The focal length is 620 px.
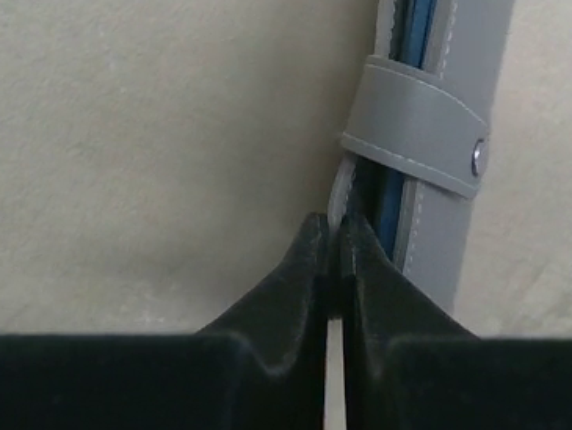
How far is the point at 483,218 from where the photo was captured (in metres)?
0.216

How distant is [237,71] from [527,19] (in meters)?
0.103

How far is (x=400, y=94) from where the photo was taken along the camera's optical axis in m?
0.140

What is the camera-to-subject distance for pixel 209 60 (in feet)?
0.551

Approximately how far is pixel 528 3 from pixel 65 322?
176 mm

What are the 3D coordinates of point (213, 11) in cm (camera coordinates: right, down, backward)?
(-1.9, -5.5, -16.5)

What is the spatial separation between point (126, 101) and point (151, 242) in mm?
40

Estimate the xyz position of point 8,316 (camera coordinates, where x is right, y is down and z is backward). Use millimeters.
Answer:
(-72, 26, -170)

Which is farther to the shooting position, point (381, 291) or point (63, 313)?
point (63, 313)

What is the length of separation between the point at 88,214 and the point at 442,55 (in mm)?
101

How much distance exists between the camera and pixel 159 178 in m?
0.173

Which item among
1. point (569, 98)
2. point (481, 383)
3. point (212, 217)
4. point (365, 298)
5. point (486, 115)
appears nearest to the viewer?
point (481, 383)

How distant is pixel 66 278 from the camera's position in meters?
0.172

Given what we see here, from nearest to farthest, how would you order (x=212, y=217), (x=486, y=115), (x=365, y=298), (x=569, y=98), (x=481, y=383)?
(x=481, y=383)
(x=365, y=298)
(x=486, y=115)
(x=212, y=217)
(x=569, y=98)

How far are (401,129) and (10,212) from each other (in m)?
0.101

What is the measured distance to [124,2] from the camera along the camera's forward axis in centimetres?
15.7

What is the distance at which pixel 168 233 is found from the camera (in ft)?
0.585

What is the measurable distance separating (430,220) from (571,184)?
108 mm

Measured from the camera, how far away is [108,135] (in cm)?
16.5

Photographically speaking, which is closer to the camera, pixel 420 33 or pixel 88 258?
pixel 420 33

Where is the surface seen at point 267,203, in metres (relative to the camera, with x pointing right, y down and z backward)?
(-0.005, -0.004, -0.186)

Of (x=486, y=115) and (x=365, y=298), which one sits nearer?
(x=365, y=298)

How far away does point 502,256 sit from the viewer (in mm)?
224
